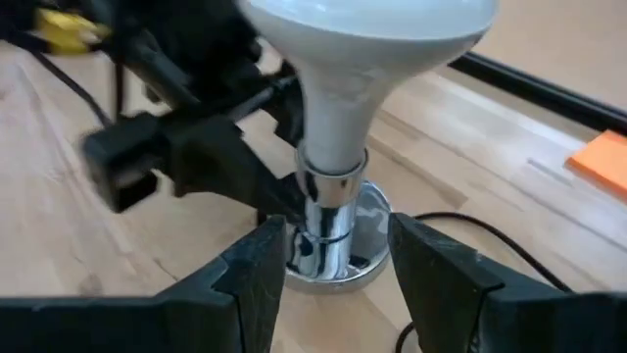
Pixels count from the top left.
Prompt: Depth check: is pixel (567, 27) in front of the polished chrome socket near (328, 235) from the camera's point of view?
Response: Nope.

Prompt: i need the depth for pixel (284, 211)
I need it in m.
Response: 0.18 meters.

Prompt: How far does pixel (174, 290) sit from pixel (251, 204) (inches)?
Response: 5 inches.

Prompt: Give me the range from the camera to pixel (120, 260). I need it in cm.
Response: 22 centimeters.

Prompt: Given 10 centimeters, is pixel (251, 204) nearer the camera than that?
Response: Nope.

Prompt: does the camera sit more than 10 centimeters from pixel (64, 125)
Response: Yep.

